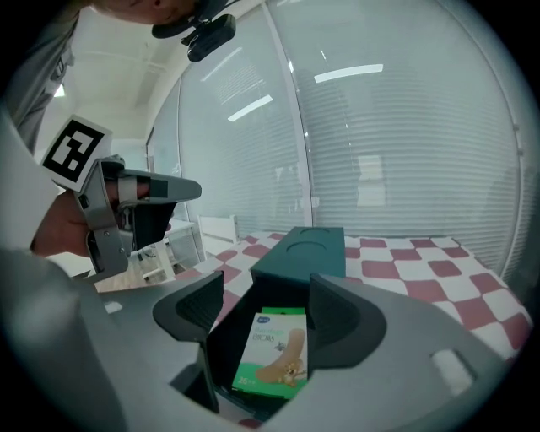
As far as I can tell, the spot at pixel (288, 260) is 22.8 centimeters from the camera.
Measured from the camera, the farther of the spot at pixel (194, 252) and the spot at pixel (364, 238) is the spot at pixel (194, 252).
The estimated depth of the spot at pixel (232, 263) from the camera is 33.9 centimeters.
